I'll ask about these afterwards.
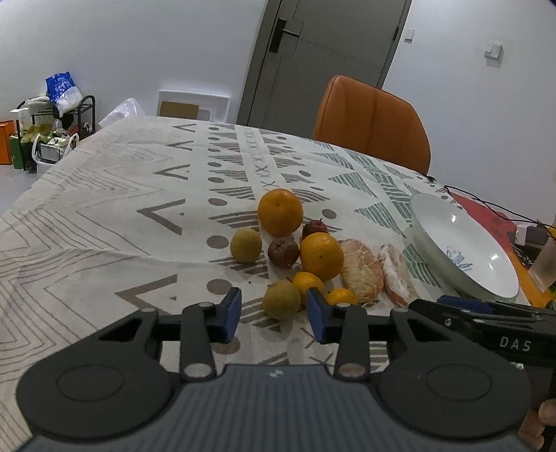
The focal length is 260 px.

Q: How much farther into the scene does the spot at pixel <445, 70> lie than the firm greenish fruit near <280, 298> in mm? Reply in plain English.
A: My estimate is 831 mm.
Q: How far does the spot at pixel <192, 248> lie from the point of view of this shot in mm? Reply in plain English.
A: The camera is 208 mm from the spot at pixel <192, 248>.
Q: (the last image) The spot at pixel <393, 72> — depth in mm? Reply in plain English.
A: Close to 1440 mm.
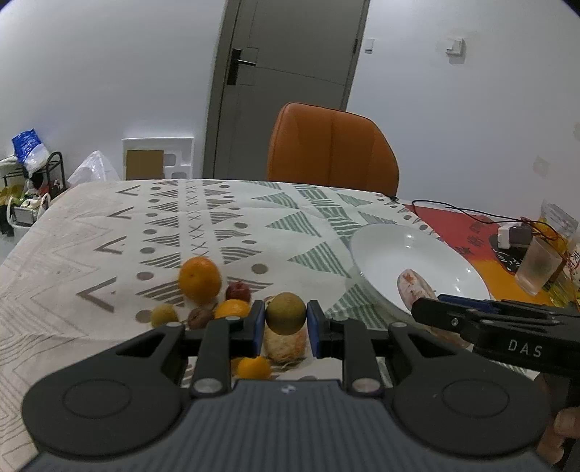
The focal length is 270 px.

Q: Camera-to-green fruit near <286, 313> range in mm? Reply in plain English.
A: Somewhere near 140 mm.
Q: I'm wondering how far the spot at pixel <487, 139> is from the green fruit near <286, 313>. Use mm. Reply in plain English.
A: ~1061 mm
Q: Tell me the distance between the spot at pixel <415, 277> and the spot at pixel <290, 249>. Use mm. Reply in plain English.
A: About 174 mm.
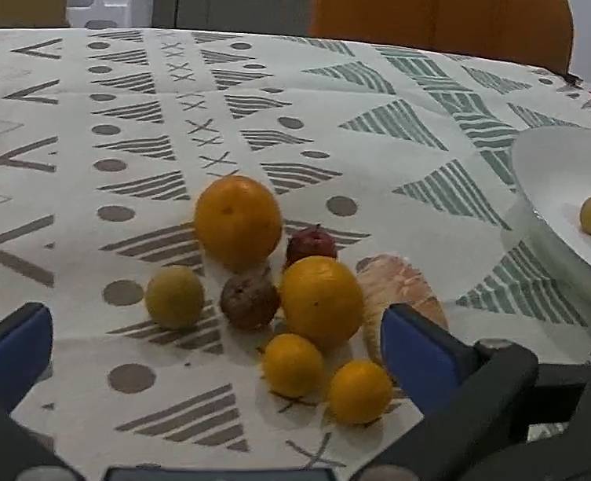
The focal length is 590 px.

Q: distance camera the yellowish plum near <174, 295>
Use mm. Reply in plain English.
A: 239 mm, roughly.
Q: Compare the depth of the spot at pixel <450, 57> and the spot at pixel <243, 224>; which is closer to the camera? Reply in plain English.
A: It's the spot at pixel <243, 224>.
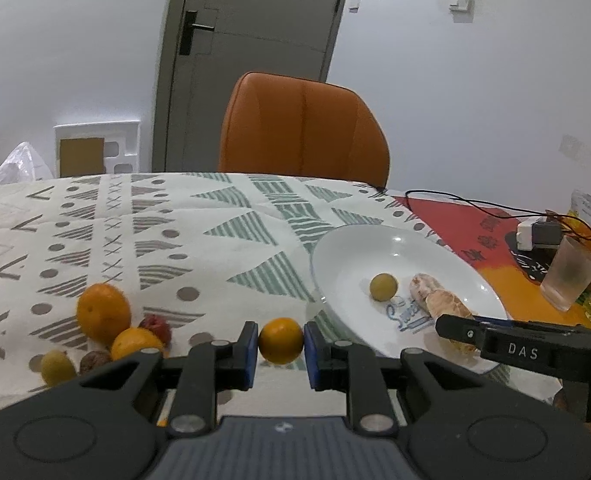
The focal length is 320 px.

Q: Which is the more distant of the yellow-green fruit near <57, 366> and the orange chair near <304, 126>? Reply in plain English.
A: My answer is the orange chair.
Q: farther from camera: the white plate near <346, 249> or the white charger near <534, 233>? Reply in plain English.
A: The white charger, I'd say.
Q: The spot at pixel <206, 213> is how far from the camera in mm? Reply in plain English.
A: 372 mm or so.
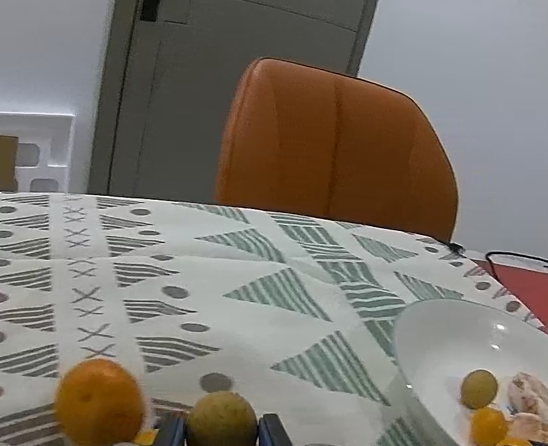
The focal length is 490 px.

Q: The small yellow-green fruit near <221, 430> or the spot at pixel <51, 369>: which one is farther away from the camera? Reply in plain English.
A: The spot at pixel <51, 369>.
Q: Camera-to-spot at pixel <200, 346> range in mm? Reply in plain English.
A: Depth: 284 mm.
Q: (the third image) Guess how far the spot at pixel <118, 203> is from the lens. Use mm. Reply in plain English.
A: The camera is 295 mm from the spot at pixel <118, 203>.
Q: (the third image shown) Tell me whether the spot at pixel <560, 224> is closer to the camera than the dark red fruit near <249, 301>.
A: no
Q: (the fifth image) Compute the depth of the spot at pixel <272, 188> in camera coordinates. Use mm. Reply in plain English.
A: Around 742 mm.
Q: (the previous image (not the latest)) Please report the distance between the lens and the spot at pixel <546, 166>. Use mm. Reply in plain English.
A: Its depth is about 675 mm.
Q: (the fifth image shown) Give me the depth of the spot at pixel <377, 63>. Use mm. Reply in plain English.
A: The camera is 1698 mm from the spot at pixel <377, 63>.
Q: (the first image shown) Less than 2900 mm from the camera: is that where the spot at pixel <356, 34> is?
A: yes
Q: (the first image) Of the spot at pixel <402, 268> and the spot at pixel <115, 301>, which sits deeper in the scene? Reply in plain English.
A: The spot at pixel <402, 268> is farther.
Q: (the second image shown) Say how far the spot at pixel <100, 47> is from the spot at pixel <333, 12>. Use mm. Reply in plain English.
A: Straight line: 1473 mm.
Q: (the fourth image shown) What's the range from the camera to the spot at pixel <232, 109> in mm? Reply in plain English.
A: The camera is 641 mm from the spot at pixel <232, 109>.
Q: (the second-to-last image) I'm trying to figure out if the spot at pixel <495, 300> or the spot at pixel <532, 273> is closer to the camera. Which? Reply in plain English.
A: The spot at pixel <495, 300>.
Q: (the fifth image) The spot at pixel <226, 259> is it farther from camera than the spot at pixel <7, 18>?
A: no
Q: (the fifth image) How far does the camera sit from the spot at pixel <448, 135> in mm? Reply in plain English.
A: 1362 mm, roughly.
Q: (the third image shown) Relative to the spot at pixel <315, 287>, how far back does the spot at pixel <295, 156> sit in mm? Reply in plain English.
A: That's about 120 mm.
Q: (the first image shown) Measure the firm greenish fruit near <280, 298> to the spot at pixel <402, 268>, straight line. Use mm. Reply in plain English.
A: Close to 143 mm.
